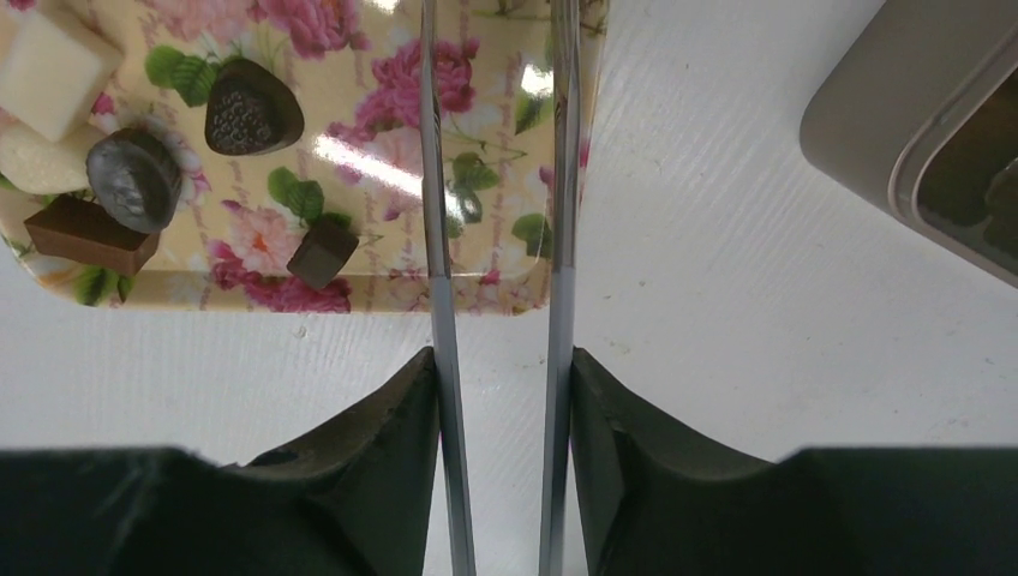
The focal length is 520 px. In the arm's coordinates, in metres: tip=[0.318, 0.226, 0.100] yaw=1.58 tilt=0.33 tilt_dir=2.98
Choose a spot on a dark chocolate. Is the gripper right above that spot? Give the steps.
Dark chocolate: at (132, 165)
Going straight down, the gripper lands at: (496, 235)
Error right in the picture ≈ -0.122 m
Error up in the picture ≈ 0.040 m
Picture right, in the arm's axes = (cos(yaw), sin(yaw)) = (cos(1.58), sin(1.58)) = (-0.009, 1.000)
Picture up, in the arm's axes = (-sin(yaw), cos(yaw)) = (-1.000, -0.009)
Move = error right · picture right + error up · picture up = -0.122 · (-0.009, 1.000) + 0.040 · (-1.000, -0.009) = (-0.039, -0.122) m
Target = tip + move = (0.318, 0.226) + (-0.039, -0.122) = (0.279, 0.104) m
Length of the move = √((-0.039)² + (-0.122)²) = 0.128 m
Lined up (within 0.02 m)? 0.128 ≥ 0.02, so no
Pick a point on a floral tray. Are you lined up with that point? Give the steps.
Floral tray: at (337, 45)
Going straight down, the gripper lands at: (496, 235)
Error right in the picture ≈ -0.051 m
Error up in the picture ≈ 0.073 m
Picture right, in the arm's axes = (cos(yaw), sin(yaw)) = (cos(1.58), sin(1.58)) = (-0.009, 1.000)
Picture up, in the arm's axes = (-sin(yaw), cos(yaw)) = (-1.000, -0.009)
Move = error right · picture right + error up · picture up = -0.051 · (-0.009, 1.000) + 0.073 · (-1.000, -0.009) = (-0.073, -0.052) m
Target = tip + move = (0.318, 0.226) + (-0.073, -0.052) = (0.245, 0.174) m
Length of the move = √((-0.073)² + (-0.052)²) = 0.090 m
Lined up (within 0.02 m)? 0.090 ≥ 0.02, so no
